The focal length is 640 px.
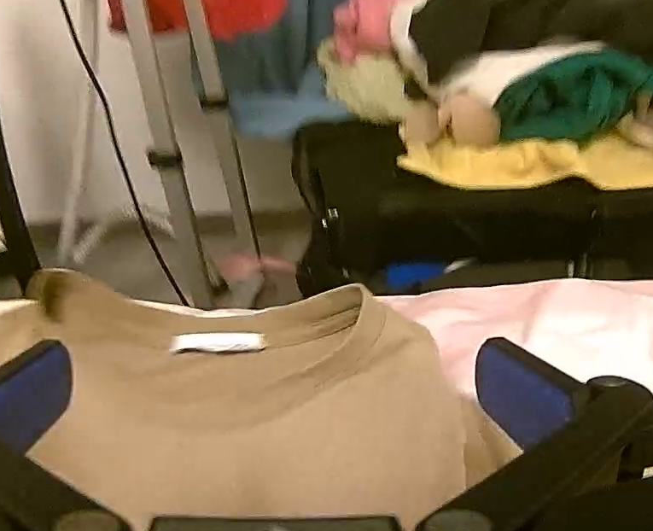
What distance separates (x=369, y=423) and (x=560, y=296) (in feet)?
0.558

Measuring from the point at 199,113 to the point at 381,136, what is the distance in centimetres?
32.3

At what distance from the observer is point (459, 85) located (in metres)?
0.884

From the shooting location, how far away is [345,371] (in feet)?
1.158

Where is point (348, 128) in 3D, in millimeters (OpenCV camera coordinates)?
(38, -224, 1021)

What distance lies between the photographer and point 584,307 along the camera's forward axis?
1.282ft

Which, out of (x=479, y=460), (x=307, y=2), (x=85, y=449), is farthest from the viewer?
(x=307, y=2)

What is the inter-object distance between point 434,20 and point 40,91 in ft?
3.475

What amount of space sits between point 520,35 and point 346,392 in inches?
27.04

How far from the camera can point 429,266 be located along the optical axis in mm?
906

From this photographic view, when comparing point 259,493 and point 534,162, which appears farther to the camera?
point 534,162

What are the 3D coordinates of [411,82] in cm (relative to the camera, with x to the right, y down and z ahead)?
(14.3, -29.8, 100.4)

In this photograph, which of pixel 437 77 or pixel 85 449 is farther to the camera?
pixel 437 77

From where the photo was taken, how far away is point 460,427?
302mm

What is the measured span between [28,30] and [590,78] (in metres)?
1.259

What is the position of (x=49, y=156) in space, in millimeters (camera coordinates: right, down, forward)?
(-733, -280, 1549)

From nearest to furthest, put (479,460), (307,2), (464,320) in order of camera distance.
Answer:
1. (479,460)
2. (464,320)
3. (307,2)

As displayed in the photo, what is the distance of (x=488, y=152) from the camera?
87.7 centimetres

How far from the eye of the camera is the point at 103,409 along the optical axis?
36.1 cm

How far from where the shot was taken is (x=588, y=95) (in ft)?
2.717

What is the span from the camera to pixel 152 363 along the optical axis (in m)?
0.391

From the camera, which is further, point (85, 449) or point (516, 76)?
point (516, 76)

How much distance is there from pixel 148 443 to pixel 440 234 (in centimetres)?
59.9
